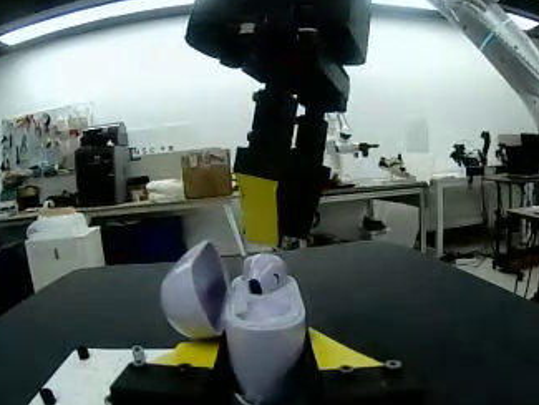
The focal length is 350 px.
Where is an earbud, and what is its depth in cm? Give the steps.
Position in the image: (264, 271)
Endpoints: (244, 277), (285, 269)
Apparent size = √((285 - 244)² + (277 - 269)²) = 42 px
True size ≈ 1.4 cm
Distance = focal length × true size / apparent size = 350 × 1.4 / 42 = 11.7 cm
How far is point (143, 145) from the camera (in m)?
2.987
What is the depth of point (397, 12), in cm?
313.5
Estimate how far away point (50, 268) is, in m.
1.858
